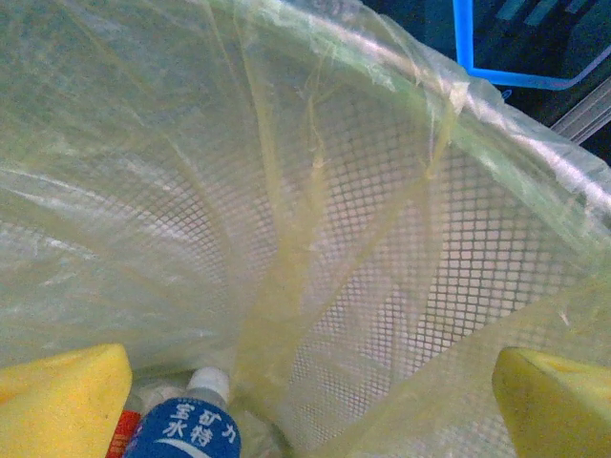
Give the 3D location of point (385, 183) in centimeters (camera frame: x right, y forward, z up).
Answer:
(2.5, 11.7, 1.4)

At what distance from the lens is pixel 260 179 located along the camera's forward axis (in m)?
0.129

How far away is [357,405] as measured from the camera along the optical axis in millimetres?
188

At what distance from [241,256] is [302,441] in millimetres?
154

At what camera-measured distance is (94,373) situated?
0.080 meters

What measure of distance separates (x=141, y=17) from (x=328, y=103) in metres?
0.049

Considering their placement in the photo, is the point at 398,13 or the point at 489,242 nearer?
the point at 489,242

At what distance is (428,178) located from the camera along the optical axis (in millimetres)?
110

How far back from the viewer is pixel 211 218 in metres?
0.149

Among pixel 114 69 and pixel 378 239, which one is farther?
pixel 378 239

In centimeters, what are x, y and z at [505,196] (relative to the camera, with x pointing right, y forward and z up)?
(5.6, 10.3, 0.9)

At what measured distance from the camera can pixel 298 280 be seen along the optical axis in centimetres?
16.6

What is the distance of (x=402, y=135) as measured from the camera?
103mm

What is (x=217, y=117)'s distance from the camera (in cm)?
10.6

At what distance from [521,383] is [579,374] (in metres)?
0.012

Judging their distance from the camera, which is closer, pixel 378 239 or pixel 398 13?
pixel 378 239

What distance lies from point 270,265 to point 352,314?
4.2 cm

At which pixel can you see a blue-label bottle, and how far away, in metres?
[186,434], 0.205 metres

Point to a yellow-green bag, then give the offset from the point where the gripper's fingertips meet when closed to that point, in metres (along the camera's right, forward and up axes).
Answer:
(286, 191), offset (-0.008, 0.038, 0.047)
